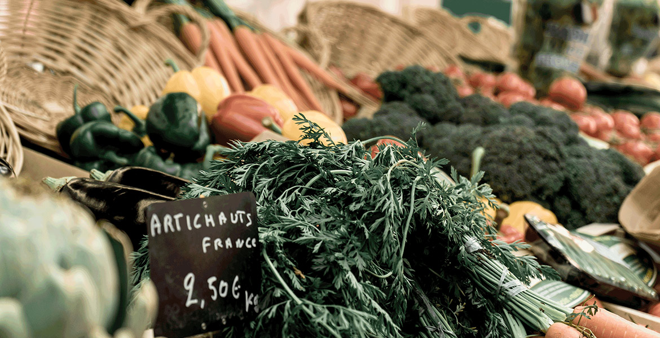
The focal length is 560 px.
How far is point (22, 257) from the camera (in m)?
0.433
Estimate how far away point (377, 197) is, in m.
0.572
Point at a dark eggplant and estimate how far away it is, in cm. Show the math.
Position in the image: (111, 202)
Edge pixels: (45, 178), (145, 216)
Size in the image = √((145 − 45)² + (216 − 178)²) = 107 px
True size ≈ 12.6 cm
Distance = focal length × true size / size in the image = 560 × 12.6 / 107 = 65.9 cm
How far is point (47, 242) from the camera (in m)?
0.438
